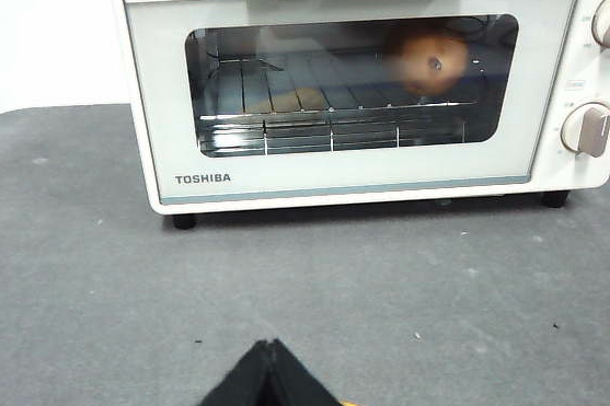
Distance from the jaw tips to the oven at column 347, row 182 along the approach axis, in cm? 27.8cm forward.
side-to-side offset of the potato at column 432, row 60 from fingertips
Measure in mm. Should be 111mm to the right.
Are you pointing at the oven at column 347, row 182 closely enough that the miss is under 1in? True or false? false
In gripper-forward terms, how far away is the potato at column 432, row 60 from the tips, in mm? About 261mm along the axis.
